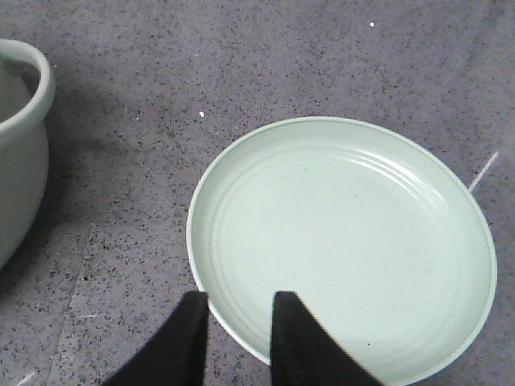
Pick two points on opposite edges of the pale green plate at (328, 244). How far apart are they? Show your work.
Physical size ~ 19.4 cm
Edges: (189, 217), (495, 277)
Size in the image = sqrt((495 - 189)**2 + (277 - 217)**2) = 312 px
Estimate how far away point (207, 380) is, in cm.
27.5
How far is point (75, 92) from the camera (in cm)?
39.5
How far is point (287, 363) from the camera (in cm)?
10.0
